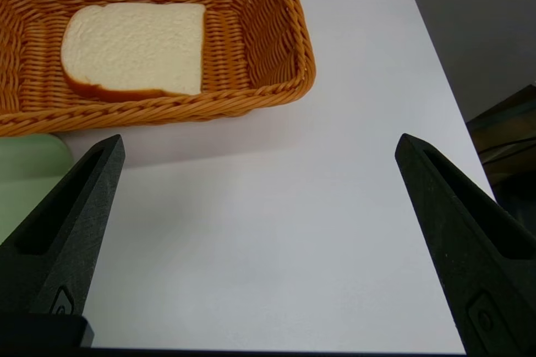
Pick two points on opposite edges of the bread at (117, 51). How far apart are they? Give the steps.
Physical size ≈ 12.9 cm
Endpoints: (61, 51), (201, 53)
Size in the image = √((201 − 61)² + (53 − 51)²) = 140 px
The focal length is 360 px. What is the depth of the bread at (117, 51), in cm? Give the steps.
Depth = focal length × physical size / size in the image = 360 × 12.9 / 140 = 33.2 cm
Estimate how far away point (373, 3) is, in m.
0.433
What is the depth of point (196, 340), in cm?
28.9
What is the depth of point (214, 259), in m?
0.312
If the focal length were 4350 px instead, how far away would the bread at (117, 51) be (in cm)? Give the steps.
Depth = focal length × physical size / size in the image = 4350 × 12.9 / 140 = 400.8 cm
